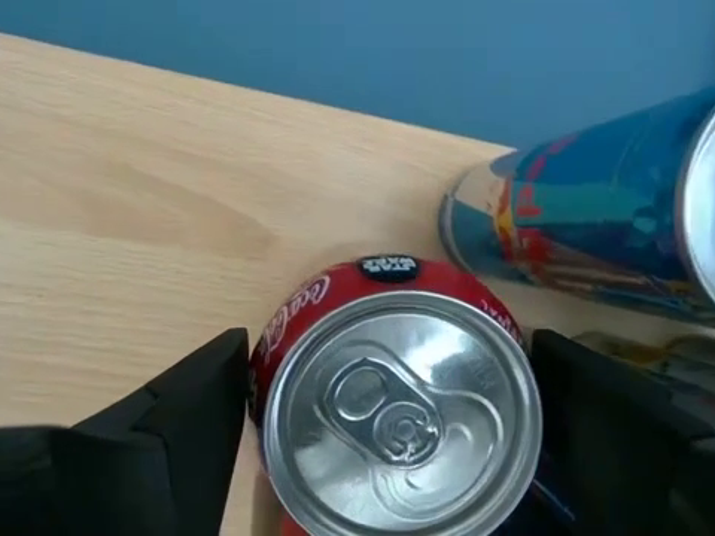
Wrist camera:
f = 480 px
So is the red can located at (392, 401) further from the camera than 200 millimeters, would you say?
no

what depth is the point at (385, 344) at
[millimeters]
88 millimeters, roughly.

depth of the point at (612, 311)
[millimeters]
Approximately 241 millimeters.

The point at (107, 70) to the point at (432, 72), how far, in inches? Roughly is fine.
Around 6 inches, point to point.

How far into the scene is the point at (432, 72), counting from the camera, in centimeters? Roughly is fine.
It's roughly 27 centimeters from the lens.

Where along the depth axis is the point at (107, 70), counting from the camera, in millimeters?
The depth is 191 millimeters.

